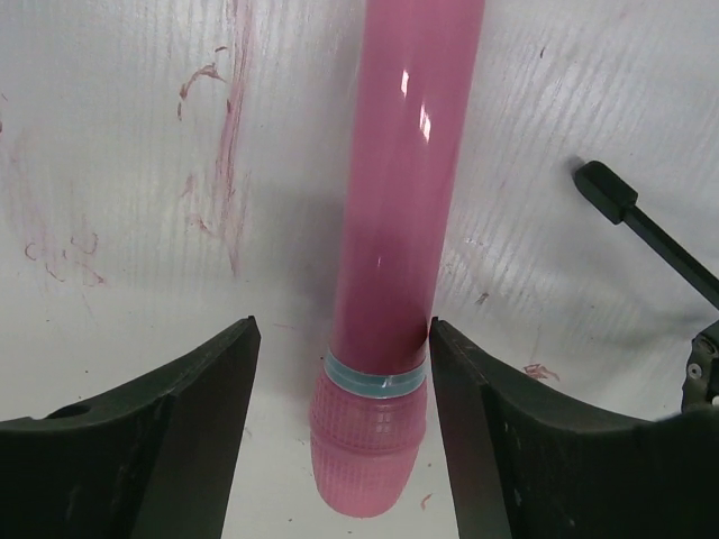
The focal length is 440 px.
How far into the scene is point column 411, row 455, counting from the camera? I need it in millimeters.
157
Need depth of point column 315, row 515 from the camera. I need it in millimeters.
230
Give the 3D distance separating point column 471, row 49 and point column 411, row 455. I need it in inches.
5.2
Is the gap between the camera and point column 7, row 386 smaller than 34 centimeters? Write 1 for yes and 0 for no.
1
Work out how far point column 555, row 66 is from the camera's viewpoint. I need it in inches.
5.6
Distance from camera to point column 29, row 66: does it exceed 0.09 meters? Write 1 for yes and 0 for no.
1
